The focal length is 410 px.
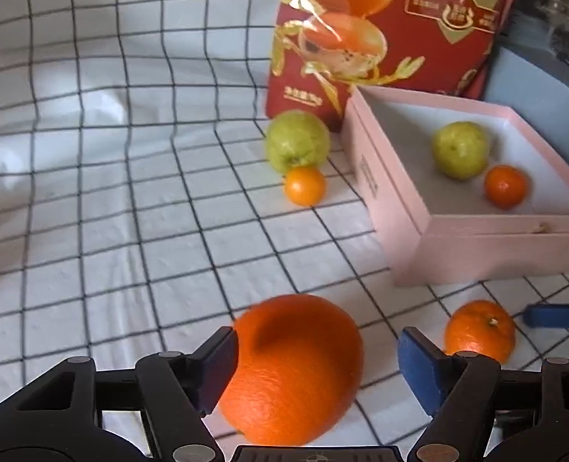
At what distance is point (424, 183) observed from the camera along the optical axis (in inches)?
15.04

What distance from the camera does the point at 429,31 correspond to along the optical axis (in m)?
0.358

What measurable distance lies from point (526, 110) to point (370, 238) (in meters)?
0.278

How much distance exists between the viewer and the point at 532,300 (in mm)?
286

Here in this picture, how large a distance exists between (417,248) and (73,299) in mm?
231

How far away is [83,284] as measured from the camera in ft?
0.854

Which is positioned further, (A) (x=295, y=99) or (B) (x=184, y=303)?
(A) (x=295, y=99)

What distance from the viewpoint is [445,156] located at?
373mm

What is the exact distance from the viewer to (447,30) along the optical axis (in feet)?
1.178

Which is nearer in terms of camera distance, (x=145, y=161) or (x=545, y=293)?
(x=545, y=293)

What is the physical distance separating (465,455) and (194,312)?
0.217 meters

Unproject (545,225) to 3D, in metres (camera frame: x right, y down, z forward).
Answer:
(0.193, -0.005, 0.264)

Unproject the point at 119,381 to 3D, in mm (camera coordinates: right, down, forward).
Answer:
(-39, 35, 87)

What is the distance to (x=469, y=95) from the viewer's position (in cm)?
43.5

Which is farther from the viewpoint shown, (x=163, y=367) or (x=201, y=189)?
(x=201, y=189)

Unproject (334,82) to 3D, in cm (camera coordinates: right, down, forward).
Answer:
(4.8, -14.9, 39.4)

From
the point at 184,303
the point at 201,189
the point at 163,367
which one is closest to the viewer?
the point at 163,367

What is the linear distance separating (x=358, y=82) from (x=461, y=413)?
1.215 feet

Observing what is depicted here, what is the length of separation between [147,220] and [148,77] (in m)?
0.150

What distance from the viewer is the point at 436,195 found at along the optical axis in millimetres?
370

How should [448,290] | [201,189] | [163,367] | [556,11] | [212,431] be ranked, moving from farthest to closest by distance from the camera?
[556,11], [201,189], [448,290], [212,431], [163,367]

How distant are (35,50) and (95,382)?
374mm

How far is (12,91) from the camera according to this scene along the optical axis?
0.309 metres
